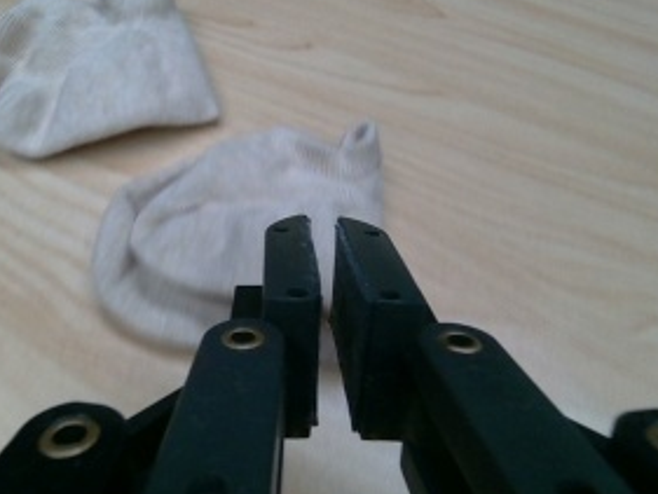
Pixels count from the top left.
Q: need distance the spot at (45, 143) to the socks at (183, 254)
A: 78 mm
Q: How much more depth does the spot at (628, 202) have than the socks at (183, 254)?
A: 59 mm
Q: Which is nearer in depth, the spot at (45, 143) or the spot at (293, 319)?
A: The spot at (293, 319)
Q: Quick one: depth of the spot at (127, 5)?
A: 200 mm
